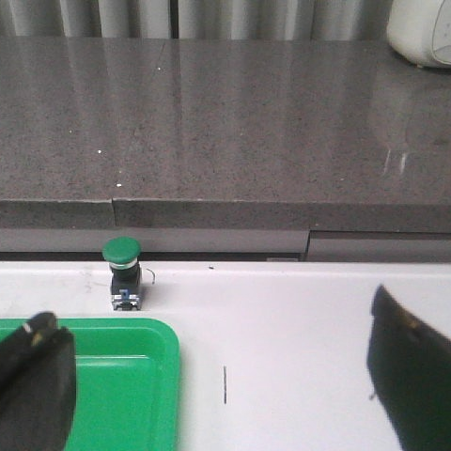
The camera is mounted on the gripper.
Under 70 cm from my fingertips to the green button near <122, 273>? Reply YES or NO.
YES
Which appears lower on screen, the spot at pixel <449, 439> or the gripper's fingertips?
the spot at pixel <449, 439>
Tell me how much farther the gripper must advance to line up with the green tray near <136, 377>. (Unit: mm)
256 mm
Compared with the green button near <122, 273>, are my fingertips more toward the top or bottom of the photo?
bottom
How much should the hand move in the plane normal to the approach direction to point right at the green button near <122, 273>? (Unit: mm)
94 mm to the left, then 153 mm down
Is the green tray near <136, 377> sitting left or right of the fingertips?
left
